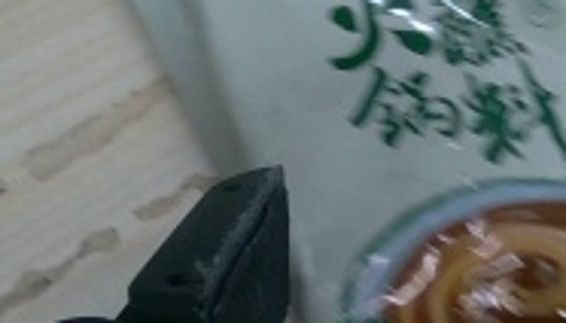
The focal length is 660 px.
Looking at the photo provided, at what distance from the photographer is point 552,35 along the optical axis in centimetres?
14.2

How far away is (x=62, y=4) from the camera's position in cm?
17.2

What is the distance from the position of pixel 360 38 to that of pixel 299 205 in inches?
1.72

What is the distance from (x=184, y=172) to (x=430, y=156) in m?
0.055

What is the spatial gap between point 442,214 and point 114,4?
9.8 centimetres

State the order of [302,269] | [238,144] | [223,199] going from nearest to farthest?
[223,199], [302,269], [238,144]

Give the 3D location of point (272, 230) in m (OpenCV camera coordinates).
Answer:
(-0.001, 0.009, 0.089)

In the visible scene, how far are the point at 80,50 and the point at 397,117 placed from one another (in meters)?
0.078

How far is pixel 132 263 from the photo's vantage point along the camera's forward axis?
0.143 metres

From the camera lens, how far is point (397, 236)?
11.5 cm

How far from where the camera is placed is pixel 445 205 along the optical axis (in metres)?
0.119

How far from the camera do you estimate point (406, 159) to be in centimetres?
12.6

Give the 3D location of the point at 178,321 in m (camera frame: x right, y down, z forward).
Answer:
(-0.010, 0.016, 0.070)

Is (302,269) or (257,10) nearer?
(302,269)

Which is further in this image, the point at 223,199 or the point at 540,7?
the point at 540,7

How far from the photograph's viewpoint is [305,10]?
14.8 centimetres

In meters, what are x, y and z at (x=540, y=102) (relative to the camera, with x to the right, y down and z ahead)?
(0.055, -0.013, 0.135)

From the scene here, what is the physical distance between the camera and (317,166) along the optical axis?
4.94 inches

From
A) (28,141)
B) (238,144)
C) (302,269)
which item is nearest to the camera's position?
(302,269)

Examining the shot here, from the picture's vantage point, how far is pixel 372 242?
11.4 centimetres

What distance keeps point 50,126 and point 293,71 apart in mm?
57

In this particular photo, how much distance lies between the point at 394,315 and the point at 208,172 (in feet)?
0.190
